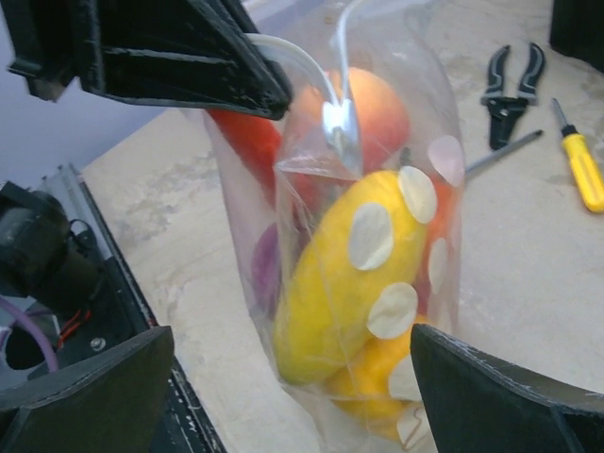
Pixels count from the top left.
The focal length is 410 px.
what depth is the spot at (352,221) at
(Unit: meters) Answer in a sentence.
Answer: Seen from the camera, the spot at (352,221) lies at a depth of 0.164 m.
What's the z-distance of the spot at (556,22) from the camera, in meters? Answer in a sentence.
Answer: The spot at (556,22) lies at roughly 0.457 m from the camera.
Give the depth of the spot at (459,351) relative to the camera. (Unit: meters) Answer in a sentence.
Answer: The estimated depth of the spot at (459,351) from the camera is 0.108 m.
The spot at (511,402) further away than the spot at (129,335)?
Answer: no
how far is it the spot at (556,22) to the spot at (556,178)
(Unit: meters) Answer in a sentence.
Answer: Measured in 3D, the distance from the spot at (556,22) to the spot at (556,178) is 0.206 m.
Tell me how far into the scene the spot at (556,178) sits, measured from the camera. (Unit: meters) Answer in a sentence.
Answer: Measured from the camera, the spot at (556,178) is 0.376 m away.
Depth of the spot at (510,304) from the viewer, in meters? Answer in a sentence.
Answer: Seen from the camera, the spot at (510,304) lies at a depth of 0.320 m.
